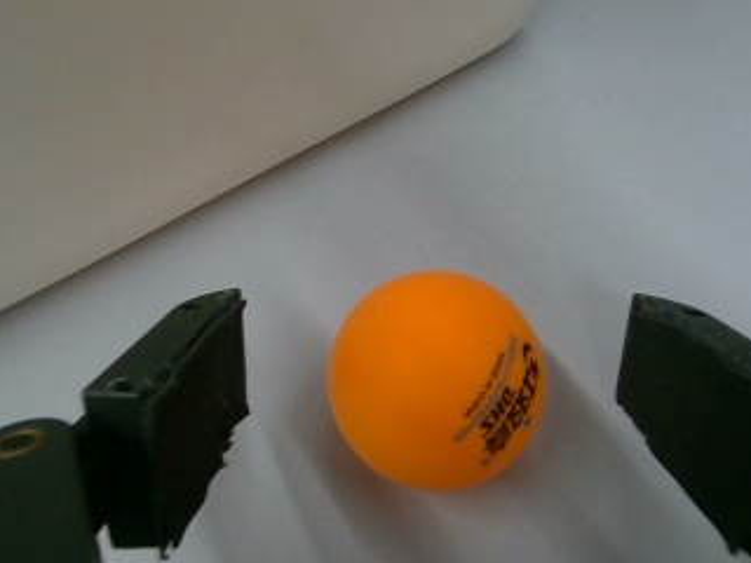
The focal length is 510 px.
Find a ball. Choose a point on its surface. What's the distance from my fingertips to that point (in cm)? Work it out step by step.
Where the fingertips would meet: at (422, 311), depth: about 11.2 cm
Ball: at (437, 378), depth: about 8.0 cm
Forward = object depth - fingertip depth = 8.0 - 11.2 = -3.2 cm
Right of the fingertips: about 0.0 cm
Down from the fingertips: about 0.9 cm
Distance = sqrt(forward^2 + right^2 + down^2) = sqrt((-3.2)^2 + 0.0^2 + 0.9^2) = 3.3 cm
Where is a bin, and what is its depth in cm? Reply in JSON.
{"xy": [120, 116], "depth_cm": 10.6}
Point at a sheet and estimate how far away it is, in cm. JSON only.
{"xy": [707, 151], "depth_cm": 15.1}
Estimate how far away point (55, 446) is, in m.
0.057
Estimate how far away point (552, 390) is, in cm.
11.5
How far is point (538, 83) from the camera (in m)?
0.170
